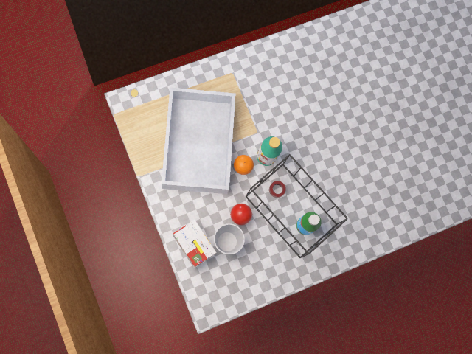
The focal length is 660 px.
Roughly how far is the bottle near (308, 223) from the box near (194, 243) in the actual scene? (Unit: cm) Roughly is fine.
34 centimetres
Report the depth value at the bottle near (308, 223). (Unit: cm) Roughly is fine.
193 centimetres
Of the spot at (303, 303) and the box near (194, 243), which lies nearer to the camera?
The box near (194, 243)
If I'm looking through this camera, how far away is the spot at (182, 133)? (Unit: cm) Roughly is fine.
206 centimetres
How far from the camera would you say the spot at (226, 155) is? (Unit: cm) Roughly is fine.
206 centimetres
In this picture, how far from the camera is the spot at (225, 206)? (Unit: cm) Roughly is fine.
203 centimetres
